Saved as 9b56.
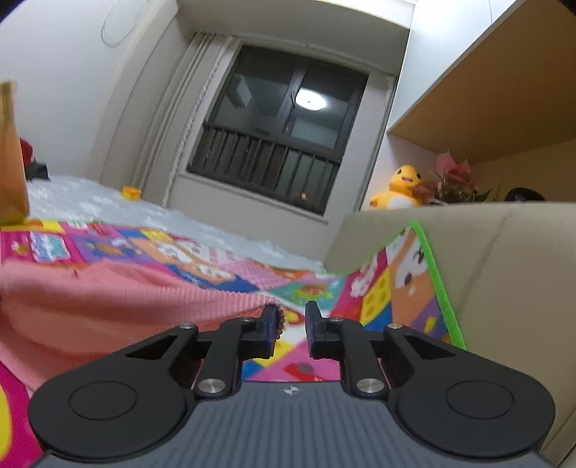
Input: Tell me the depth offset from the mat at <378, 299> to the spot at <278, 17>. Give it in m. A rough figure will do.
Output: 1.3
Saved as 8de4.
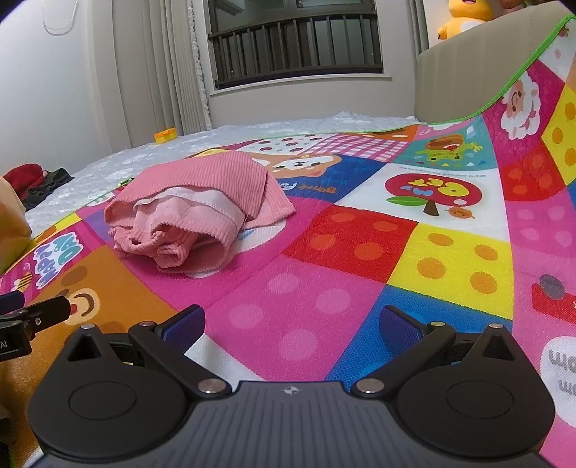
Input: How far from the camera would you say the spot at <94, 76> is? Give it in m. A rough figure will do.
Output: 1.2
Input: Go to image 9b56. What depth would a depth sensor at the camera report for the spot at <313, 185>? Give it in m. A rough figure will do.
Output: 2.4
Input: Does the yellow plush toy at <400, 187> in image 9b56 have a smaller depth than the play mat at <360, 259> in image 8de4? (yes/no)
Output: No.
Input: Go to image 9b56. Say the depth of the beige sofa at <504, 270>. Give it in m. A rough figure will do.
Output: 0.2
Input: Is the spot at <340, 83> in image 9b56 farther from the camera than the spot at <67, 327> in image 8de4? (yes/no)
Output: Yes.
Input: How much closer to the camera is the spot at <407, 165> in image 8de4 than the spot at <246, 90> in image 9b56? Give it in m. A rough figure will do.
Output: 2.0
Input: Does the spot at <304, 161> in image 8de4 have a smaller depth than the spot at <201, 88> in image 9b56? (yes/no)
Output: Yes.
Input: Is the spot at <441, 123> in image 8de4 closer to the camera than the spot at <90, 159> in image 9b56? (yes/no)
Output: Yes.
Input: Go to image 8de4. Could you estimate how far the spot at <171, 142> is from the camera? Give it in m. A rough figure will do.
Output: 1.1
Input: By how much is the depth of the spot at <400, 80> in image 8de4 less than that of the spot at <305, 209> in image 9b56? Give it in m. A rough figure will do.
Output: 0.8
